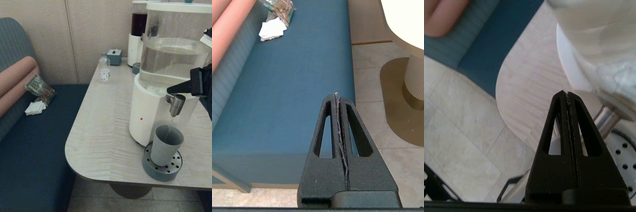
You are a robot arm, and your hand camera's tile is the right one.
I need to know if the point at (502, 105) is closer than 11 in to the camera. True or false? False
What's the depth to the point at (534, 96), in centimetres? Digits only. 44.4
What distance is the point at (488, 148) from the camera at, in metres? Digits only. 1.454
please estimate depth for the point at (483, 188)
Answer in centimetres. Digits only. 139.1
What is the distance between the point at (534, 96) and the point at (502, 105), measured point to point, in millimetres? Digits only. 94
